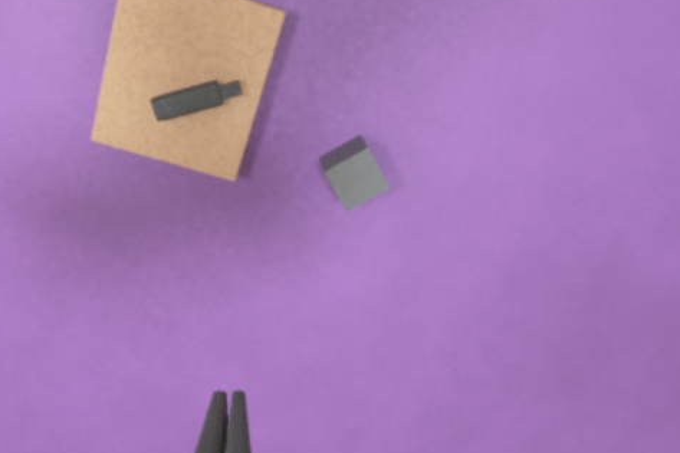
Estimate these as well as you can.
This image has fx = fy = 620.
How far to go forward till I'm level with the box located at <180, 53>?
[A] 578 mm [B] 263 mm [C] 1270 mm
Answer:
B
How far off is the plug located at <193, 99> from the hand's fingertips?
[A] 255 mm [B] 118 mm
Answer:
A
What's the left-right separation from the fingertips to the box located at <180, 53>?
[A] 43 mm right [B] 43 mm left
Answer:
B
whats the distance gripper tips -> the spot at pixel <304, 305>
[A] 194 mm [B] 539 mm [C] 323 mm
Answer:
C
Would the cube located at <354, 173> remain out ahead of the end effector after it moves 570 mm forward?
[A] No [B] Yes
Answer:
A
